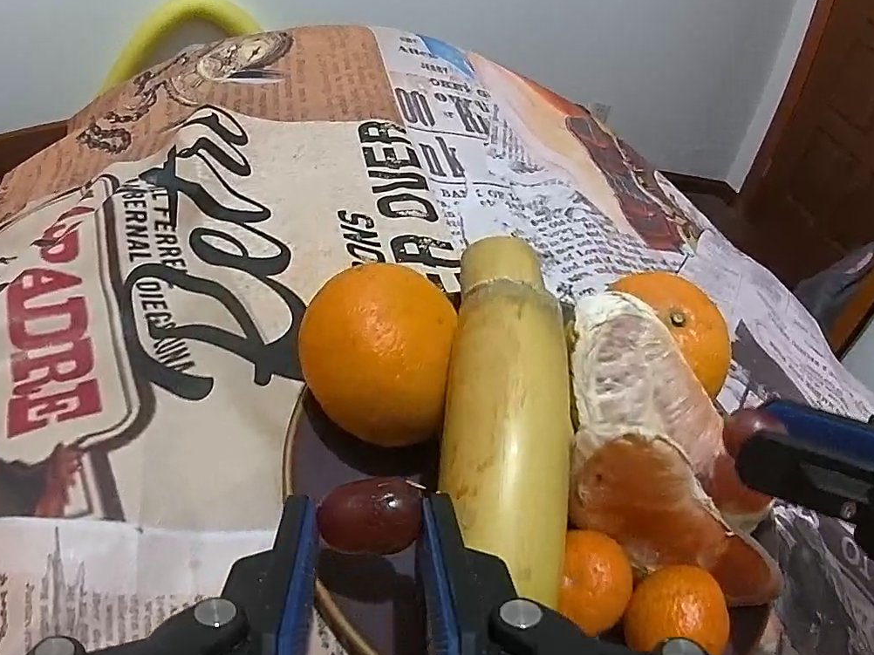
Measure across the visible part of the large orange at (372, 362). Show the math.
Physical size ≈ 5.7 cm
Edges: (361, 439), (388, 264)
Size in pixels = √((388 - 361)² + (439 - 264)²) = 177 px
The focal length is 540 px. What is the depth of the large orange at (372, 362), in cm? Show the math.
Distance from the camera = focal length · physical size / size in pixels = 540 · 5.7 / 177 = 17.4 cm
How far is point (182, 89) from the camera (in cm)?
42.0
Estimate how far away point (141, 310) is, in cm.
22.9
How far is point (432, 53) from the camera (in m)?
0.506
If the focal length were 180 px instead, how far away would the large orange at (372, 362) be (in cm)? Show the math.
Distance from the camera = focal length · physical size / size in pixels = 180 · 5.7 / 177 = 5.8 cm
